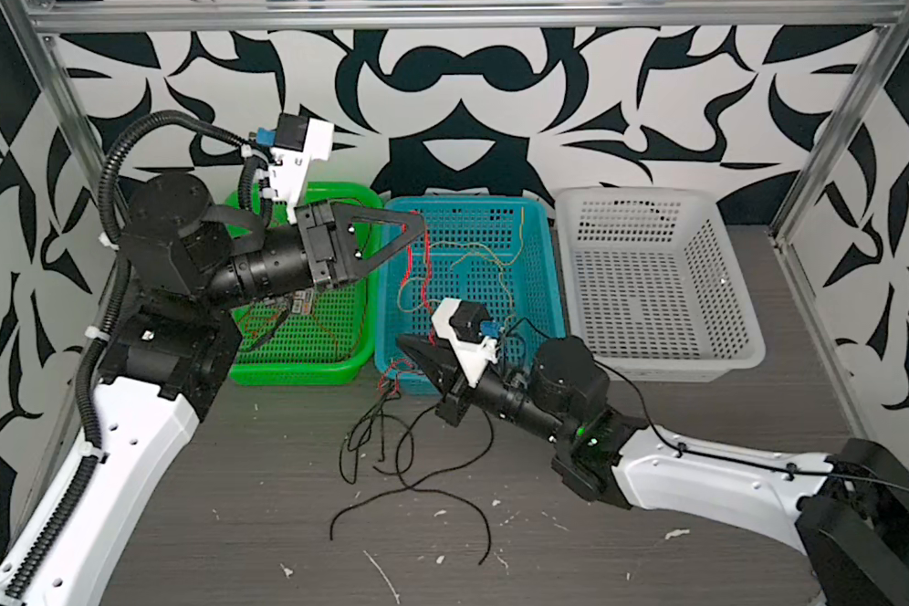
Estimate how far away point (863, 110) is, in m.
1.064
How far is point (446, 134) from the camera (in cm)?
113.8
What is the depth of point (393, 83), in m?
1.062
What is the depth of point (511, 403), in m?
0.695
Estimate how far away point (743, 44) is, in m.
1.025
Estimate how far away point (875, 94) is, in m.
1.042
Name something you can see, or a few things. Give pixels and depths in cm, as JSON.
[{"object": "white plastic basket", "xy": [656, 282], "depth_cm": 116.3}]
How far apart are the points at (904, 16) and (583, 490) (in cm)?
81.8
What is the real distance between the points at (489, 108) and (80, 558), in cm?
87.7
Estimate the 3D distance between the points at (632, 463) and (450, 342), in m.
0.198
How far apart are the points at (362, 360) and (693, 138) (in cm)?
66.8
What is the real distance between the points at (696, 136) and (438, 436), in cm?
65.4
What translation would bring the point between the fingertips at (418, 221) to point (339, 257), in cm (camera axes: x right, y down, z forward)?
-6.3, 3.3, -3.1
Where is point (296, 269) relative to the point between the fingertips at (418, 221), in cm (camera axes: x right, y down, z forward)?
-9.7, 4.3, -3.8
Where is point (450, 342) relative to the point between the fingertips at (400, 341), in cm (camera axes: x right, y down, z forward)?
5.2, -0.5, -10.0
